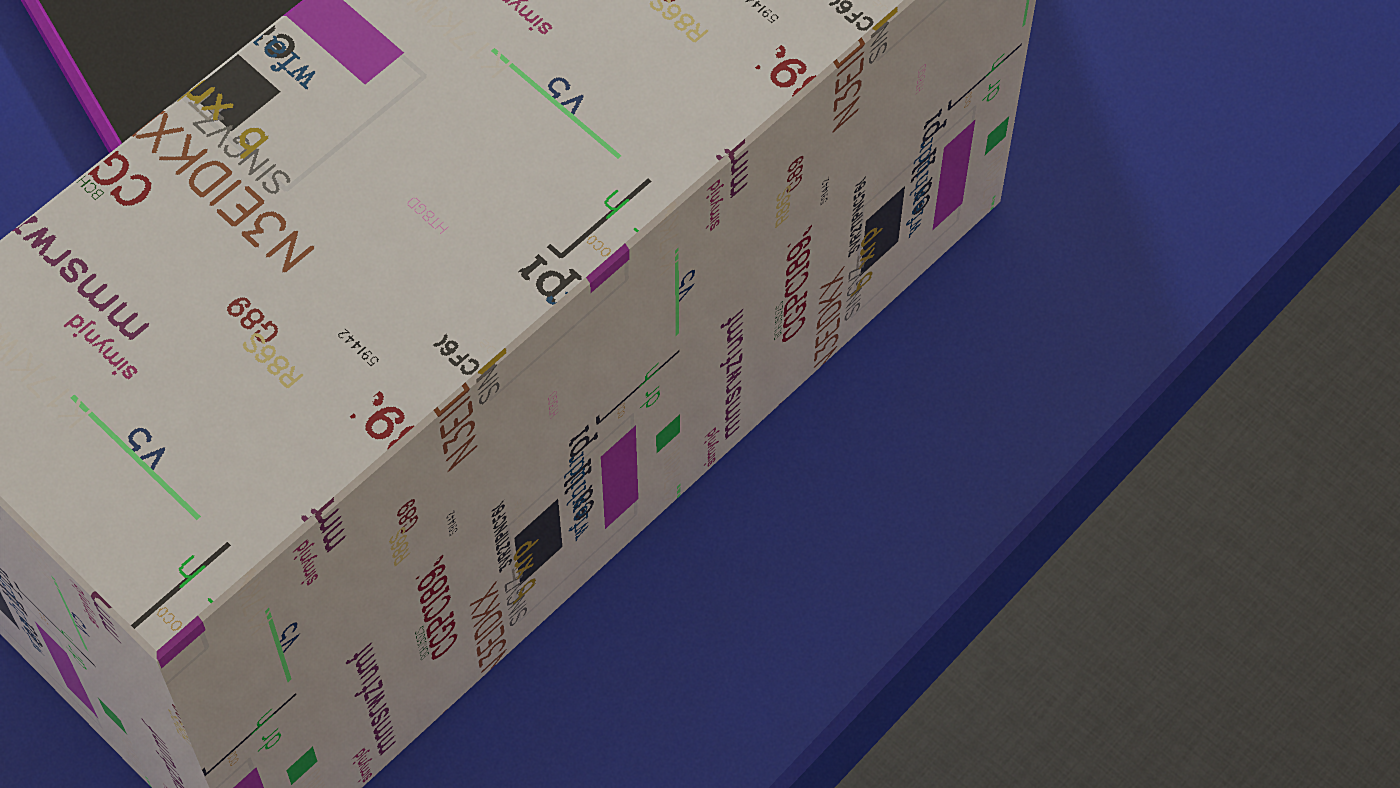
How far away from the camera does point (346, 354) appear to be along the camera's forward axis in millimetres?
405

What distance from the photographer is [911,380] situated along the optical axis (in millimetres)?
510

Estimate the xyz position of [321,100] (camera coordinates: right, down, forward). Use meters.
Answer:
(-0.053, -0.041, 0.423)

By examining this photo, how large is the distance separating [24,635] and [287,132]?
0.098m

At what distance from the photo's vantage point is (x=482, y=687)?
19.07 inches

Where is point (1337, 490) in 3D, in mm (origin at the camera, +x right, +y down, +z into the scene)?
(266, 40, 1256)

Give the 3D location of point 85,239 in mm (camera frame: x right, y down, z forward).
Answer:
(-84, -21, 413)

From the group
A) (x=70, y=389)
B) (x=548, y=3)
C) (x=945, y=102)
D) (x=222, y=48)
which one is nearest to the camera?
(x=70, y=389)

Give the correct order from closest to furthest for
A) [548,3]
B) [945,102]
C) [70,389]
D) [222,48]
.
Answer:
[70,389], [548,3], [945,102], [222,48]

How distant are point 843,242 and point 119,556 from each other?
0.138m

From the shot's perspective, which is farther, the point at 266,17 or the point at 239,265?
the point at 266,17

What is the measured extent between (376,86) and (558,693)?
0.366ft

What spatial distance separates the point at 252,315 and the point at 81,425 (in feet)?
0.089

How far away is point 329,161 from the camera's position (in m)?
0.418

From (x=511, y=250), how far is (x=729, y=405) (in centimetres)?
8.5

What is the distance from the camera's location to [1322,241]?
1.762 feet

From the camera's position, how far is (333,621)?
42.1cm

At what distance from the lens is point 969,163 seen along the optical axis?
499mm

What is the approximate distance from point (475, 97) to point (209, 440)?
0.063 meters

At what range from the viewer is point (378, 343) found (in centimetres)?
40.5

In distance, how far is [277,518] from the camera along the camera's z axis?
0.394 m

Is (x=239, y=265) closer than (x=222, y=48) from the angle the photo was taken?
Yes

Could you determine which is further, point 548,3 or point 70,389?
point 548,3
